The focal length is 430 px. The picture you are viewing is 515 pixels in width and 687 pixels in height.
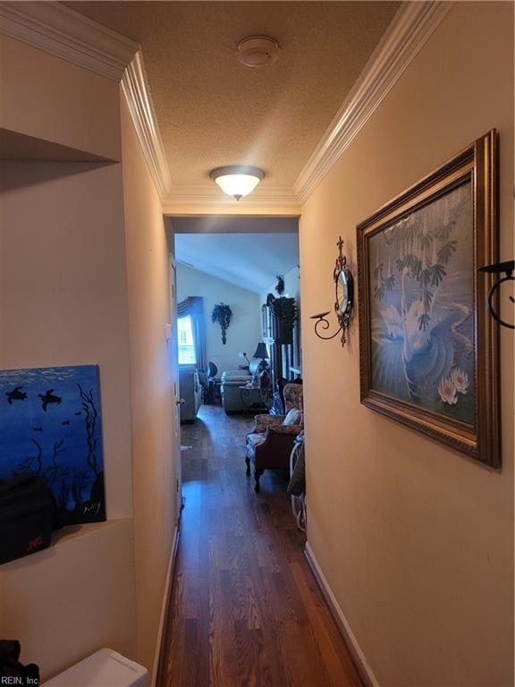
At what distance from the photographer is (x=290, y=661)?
200 centimetres

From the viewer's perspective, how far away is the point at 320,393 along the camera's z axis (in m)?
2.49

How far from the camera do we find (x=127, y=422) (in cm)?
137

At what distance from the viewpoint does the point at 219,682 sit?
1.89 meters

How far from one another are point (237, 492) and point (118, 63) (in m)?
3.58

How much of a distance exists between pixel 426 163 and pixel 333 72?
20.6 inches

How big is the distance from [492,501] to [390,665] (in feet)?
3.37

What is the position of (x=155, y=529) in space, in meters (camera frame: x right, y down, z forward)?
(-0.46, 0.84, 1.93)

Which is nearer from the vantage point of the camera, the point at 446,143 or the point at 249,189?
the point at 446,143

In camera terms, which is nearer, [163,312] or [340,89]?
[340,89]

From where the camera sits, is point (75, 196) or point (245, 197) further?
point (245, 197)

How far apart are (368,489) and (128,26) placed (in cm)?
177

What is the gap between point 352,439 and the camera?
191 centimetres

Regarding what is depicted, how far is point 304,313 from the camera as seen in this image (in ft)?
9.33

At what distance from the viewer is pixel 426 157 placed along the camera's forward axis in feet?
3.96

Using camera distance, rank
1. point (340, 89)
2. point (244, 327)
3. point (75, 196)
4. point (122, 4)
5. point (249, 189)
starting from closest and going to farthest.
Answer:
point (122, 4) → point (75, 196) → point (340, 89) → point (249, 189) → point (244, 327)

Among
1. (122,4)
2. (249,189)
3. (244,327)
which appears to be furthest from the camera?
(244,327)

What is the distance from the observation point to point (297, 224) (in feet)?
9.84

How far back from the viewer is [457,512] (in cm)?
112

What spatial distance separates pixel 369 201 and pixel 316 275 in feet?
2.88

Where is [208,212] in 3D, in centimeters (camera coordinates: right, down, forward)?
(-32, -85, 277)

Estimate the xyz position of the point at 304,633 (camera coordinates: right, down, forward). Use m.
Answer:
(0.24, 1.48, 2.17)

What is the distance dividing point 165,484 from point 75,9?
87.5 inches
